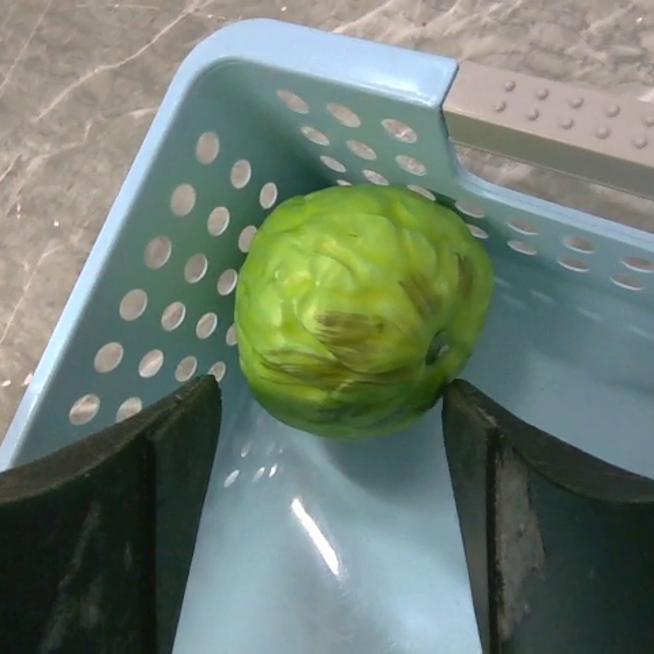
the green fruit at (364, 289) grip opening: 6.2 centimeters
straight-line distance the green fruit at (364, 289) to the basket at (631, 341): 9.3 centimeters
